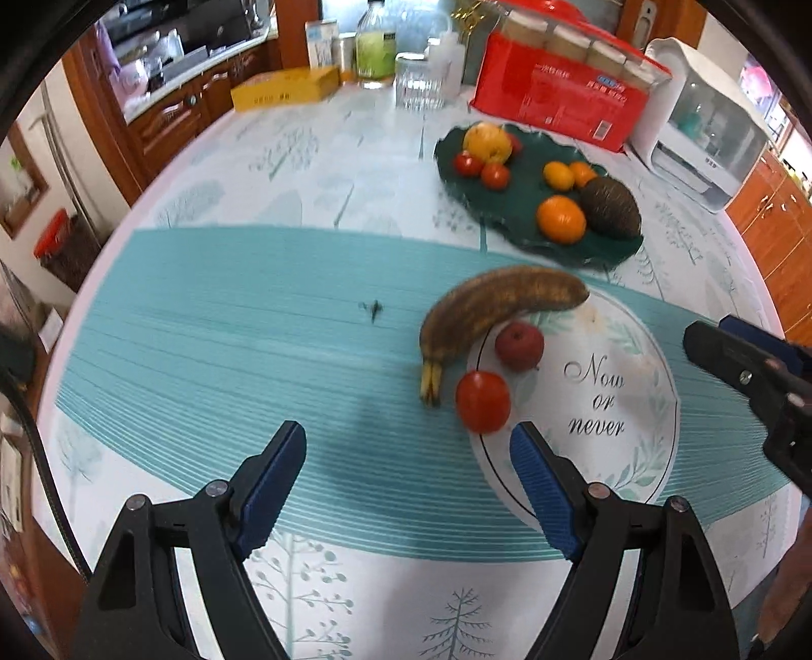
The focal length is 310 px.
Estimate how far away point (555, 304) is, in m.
0.203
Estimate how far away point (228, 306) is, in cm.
21.4
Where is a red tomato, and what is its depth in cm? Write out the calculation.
Pixel: (483, 395)
Edge pixels: (483, 371), (483, 433)
Size in the image = 433 - 371 = 62 px
True size ≈ 3.6 cm
Depth = focal length * true size / size in the image = 310 * 3.6 / 62 = 18.0 cm
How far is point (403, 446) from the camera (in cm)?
17.8
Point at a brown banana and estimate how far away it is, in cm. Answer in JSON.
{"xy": [488, 299], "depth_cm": 18.8}
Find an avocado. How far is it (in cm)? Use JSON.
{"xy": [610, 209], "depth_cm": 22.4}
